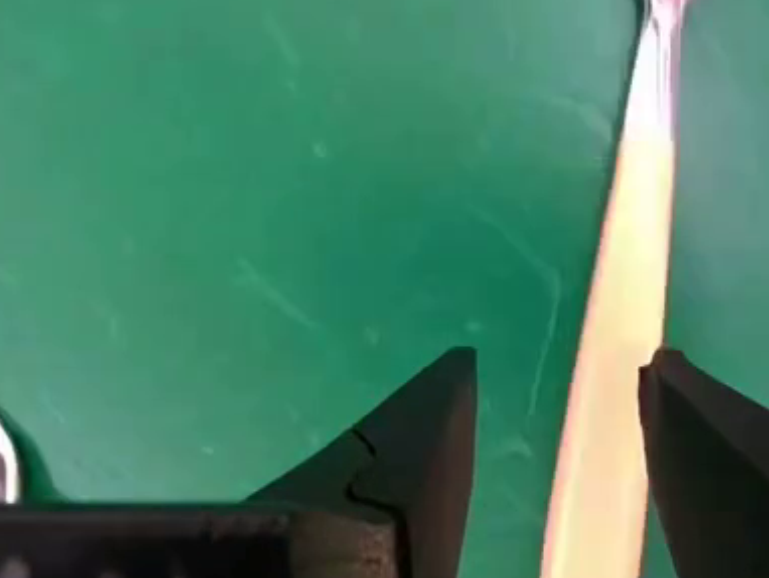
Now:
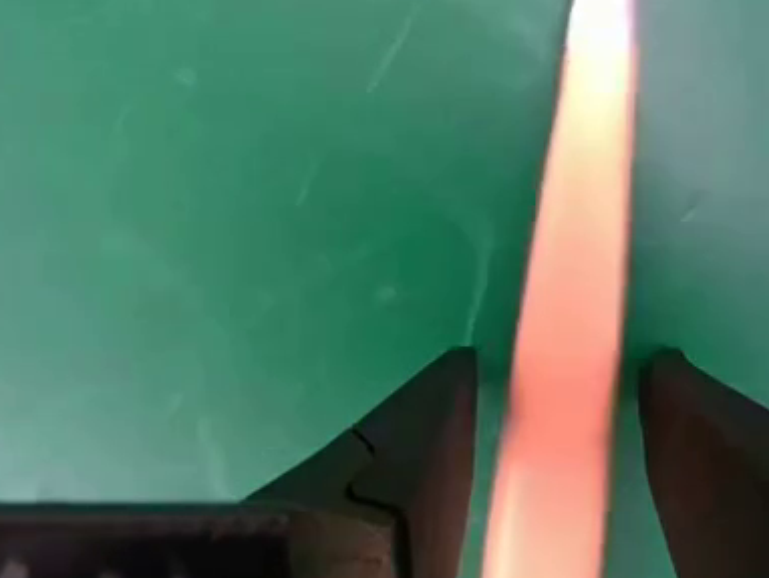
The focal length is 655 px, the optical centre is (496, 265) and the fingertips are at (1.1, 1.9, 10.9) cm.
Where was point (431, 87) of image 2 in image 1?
[518, 160]
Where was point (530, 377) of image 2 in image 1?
[587, 394]
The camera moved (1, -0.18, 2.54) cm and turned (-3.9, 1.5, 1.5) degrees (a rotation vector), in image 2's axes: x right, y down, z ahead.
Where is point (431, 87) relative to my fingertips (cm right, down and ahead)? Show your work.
Same point in image 1: (518, 160)
Lens distortion: small
Corrected for the turn = (518, 160) rotated by (3.9, -1.5, -1.5) degrees = (498, 113)
Parallax in x = 498 - 431 = 67 px
Pixels from centre = 498 - 496 = 2 px
Depth = (focal length × move right - pixels from centre × move ahead) / parallax = (655 × 1 - 2 × 2.54) / 67 = (655 - 5.08) / 67 = 649.92 / 67 = 9.7 cm
Right of the camera = (x - centre x) × depth / focal length = (431 - 496) × 9.7 / 655 = -1.0 cm
Down from the camera = (y - centre y) × depth / focal length = (87 - 265) × 9.7 / 655 = -2.6 cm
From the fingertips = (right, down, depth) - fingertips = (-1.0, -2.6, 9.7) - (1.1, 1.9, 10.9) = (-2.1, -4.5, -1.2) cm
Between the fingers? no
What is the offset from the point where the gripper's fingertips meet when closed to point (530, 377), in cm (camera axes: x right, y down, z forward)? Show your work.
Same point in image 1: (587, 394)
Lens distortion: small
Corrected for the turn = (587, 394) rotated by (3.9, -1.5, -1.5) degrees = (571, 346)
Parallax in x = 571 - 530 = 41 px
Pixels from centre = 571 - 496 = 75 px
Depth = (focal length × move right - pixels from centre × move ahead) / parallax = (655 × 1 - 75 × 2.54) / 41 = (655 - 190.5) / 41 = 464.5 / 41 = 11.3 cm
Right of the camera = (x - centre x) × depth / focal length = (530 - 496) × 11.3 / 655 = 0.6 cm
Down from the camera = (y - centre y) × depth / focal length = (377 - 265) × 11.3 / 655 = 1.9 cm
From the fingertips = (right, down, depth) - fingertips = (0.6, 1.9, 11.3) - (1.1, 1.9, 10.9) = (-0.5, 0.0, 0.4) cm
Between the fingers? yes
